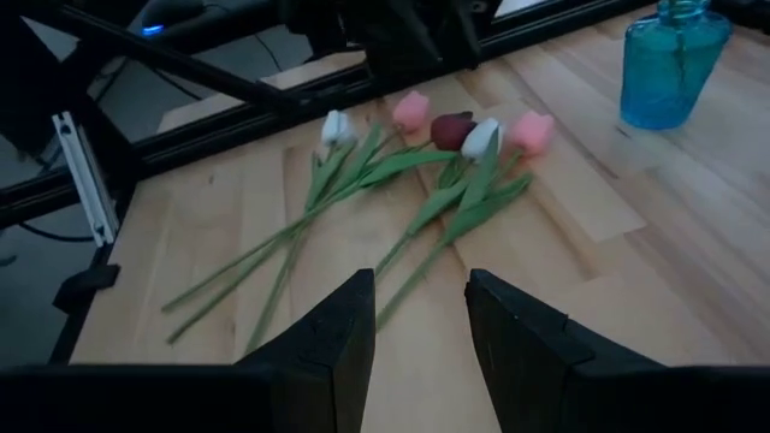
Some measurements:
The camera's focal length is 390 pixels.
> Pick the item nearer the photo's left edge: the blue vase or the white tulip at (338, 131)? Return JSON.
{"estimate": "the white tulip"}
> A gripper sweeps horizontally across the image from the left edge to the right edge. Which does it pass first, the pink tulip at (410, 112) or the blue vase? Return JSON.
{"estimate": "the pink tulip"}
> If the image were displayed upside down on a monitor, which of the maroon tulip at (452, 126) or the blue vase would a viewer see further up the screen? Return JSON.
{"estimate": "the maroon tulip"}
